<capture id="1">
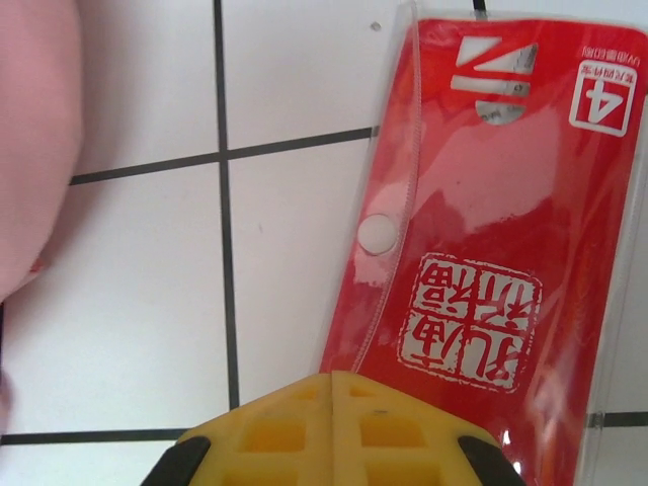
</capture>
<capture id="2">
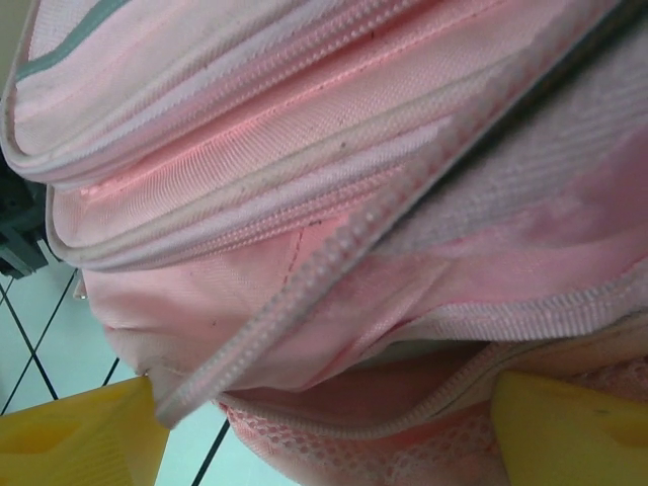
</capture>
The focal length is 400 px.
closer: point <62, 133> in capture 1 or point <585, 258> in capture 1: point <585, 258> in capture 1
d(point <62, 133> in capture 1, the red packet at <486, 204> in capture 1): 0.149 meters
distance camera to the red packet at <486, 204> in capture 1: 0.129 meters
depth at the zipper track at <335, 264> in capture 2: 0.081 meters
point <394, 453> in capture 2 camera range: 0.106 meters
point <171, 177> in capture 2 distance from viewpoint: 0.098 meters
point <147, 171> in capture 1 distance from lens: 0.158 meters
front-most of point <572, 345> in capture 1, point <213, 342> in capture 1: point <572, 345> in capture 1
